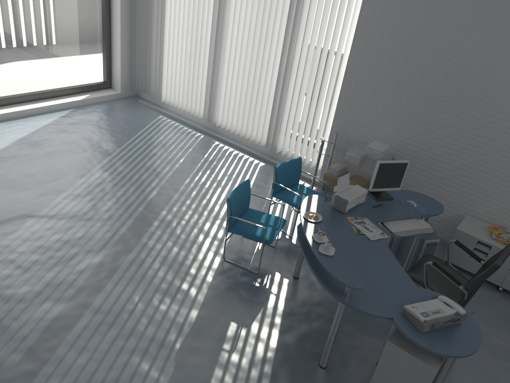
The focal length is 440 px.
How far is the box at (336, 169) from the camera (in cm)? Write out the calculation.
Opposite edges: (328, 169), (347, 169)
True size ≈ 24.1 cm
Size in pixels = 347 - 328 = 19 px
Distance from the camera = focal length × true size / size in pixels = 440 × 24.1 / 19 = 558.1 cm
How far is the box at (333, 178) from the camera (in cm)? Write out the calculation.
Opposite edges: (330, 187), (347, 170)
True size ≈ 31.0 cm
Size in pixels = √((347 - 330)² + (187 - 170)²) = 24 px
Distance from the camera = focal length × true size / size in pixels = 440 × 31.0 / 24 = 568.3 cm
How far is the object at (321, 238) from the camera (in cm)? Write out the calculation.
Opposite edges: (312, 237), (327, 237)
True size ≈ 11.7 cm
Size in pixels = 327 - 312 = 15 px
Distance from the camera = focal length × true size / size in pixels = 440 × 11.7 / 15 = 343.2 cm
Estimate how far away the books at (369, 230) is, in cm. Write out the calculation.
Opposite edges: (350, 222), (388, 237)
True size ≈ 36.7 cm
Size in pixels = √((388 - 350)² + (237 - 222)²) = 41 px
Distance from the camera = focal length × true size / size in pixels = 440 × 36.7 / 41 = 393.9 cm
